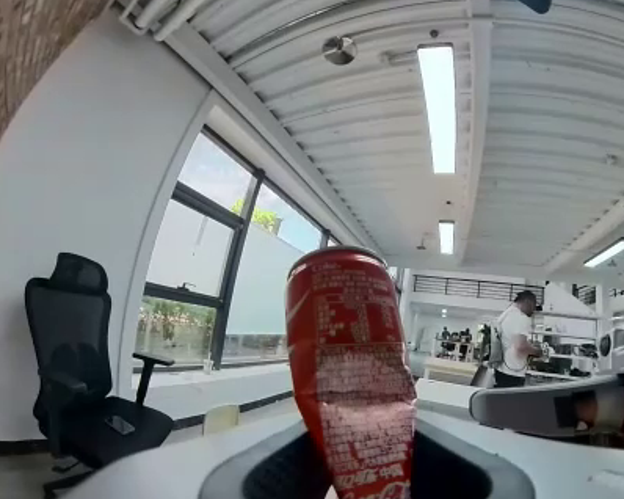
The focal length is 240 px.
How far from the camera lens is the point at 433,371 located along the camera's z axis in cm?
221.0

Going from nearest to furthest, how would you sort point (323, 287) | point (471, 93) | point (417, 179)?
point (323, 287)
point (471, 93)
point (417, 179)

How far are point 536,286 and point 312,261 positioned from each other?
6.876 meters

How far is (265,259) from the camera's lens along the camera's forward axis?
114.29 inches

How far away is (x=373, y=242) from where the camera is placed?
4792 millimetres

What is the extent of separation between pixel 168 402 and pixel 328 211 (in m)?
2.932

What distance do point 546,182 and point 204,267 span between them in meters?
3.620

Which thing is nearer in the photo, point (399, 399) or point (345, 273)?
point (399, 399)

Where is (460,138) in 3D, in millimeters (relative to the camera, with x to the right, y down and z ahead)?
(1299, -1082, 1883)

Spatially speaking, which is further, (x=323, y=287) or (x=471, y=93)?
(x=471, y=93)

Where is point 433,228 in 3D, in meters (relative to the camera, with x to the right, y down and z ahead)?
(1.997, -0.413, 3.657)

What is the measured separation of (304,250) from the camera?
11.815 feet

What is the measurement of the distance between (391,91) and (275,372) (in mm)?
2954

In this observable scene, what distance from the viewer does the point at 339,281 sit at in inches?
3.48

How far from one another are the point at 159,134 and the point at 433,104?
1820 millimetres

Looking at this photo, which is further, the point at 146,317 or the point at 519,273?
the point at 519,273

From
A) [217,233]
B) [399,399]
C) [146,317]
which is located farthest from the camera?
[217,233]

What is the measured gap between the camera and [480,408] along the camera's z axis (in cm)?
11.6

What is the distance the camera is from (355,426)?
6.0 cm

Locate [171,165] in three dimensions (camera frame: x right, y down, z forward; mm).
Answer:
(-998, -616, 1623)

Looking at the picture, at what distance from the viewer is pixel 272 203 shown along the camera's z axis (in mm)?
3016

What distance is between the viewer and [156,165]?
153.1 centimetres

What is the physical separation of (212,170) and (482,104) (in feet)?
7.537
